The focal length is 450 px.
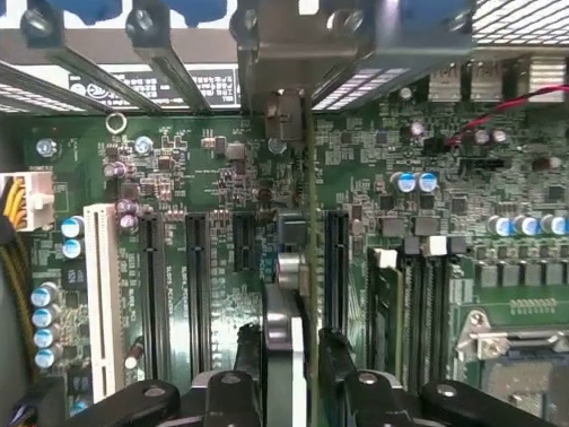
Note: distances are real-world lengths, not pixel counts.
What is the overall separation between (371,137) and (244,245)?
0.244ft

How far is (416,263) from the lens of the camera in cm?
19.9

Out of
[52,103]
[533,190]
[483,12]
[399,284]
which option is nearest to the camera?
[483,12]

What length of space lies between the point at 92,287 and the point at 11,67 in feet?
0.353

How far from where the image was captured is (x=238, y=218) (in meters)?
0.195

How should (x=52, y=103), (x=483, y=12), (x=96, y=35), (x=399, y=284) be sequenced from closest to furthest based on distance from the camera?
(x=96, y=35)
(x=483, y=12)
(x=52, y=103)
(x=399, y=284)

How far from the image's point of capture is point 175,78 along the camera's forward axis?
4.60 inches

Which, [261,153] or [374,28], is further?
[261,153]

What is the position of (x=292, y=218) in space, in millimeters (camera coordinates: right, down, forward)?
(3, 2, 143)

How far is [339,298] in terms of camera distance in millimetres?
199

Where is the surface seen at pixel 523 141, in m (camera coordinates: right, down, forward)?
(0.109, -0.033, 0.205)

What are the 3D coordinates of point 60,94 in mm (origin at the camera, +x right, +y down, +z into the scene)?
(-71, -38, 137)

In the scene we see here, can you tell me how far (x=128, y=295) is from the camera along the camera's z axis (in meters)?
0.196

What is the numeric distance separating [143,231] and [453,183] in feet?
0.458

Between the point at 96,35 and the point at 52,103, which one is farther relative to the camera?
the point at 52,103

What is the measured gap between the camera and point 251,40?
3.47 inches

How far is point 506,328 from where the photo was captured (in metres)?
0.214

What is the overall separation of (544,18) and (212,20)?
10.7 cm

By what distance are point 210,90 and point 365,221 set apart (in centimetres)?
9.0

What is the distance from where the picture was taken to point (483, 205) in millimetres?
207

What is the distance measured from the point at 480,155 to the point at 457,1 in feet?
0.452

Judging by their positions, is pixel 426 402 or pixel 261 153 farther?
pixel 261 153

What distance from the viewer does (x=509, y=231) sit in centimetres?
20.0
